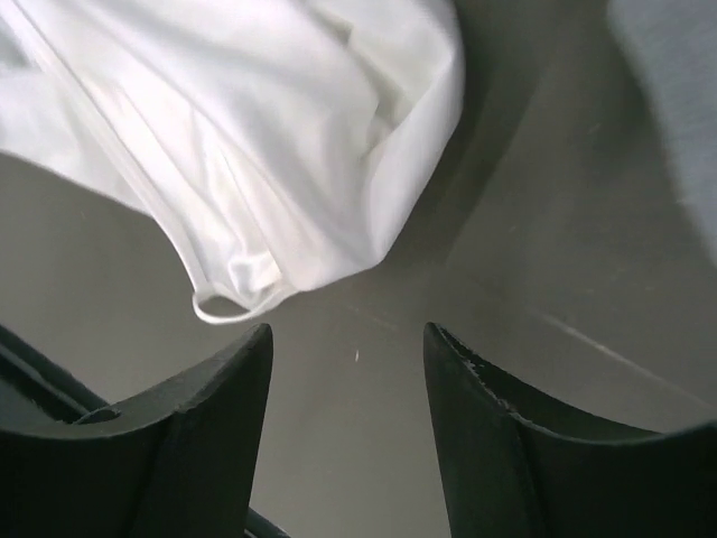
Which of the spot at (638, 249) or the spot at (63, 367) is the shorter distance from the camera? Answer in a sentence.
Pretty sure it's the spot at (638, 249).

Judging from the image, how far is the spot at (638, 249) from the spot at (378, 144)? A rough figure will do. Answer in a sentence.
It comes to 104 millimetres.

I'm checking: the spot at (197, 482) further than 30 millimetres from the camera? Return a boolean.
true

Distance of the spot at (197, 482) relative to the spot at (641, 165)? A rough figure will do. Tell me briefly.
Best guess: 169 millimetres.

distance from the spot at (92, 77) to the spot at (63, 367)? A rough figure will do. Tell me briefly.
Straight line: 198 millimetres.

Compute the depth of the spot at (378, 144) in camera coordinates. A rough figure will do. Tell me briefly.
Maybe 162 millimetres.

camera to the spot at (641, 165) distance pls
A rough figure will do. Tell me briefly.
155 millimetres, roughly.

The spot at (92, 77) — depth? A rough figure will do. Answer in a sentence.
I'd estimate 183 millimetres.

